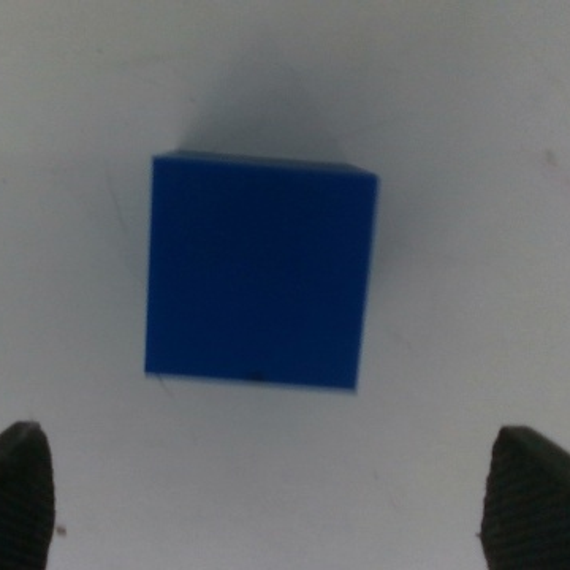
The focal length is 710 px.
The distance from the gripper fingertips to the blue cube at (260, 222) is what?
6.0 centimeters.
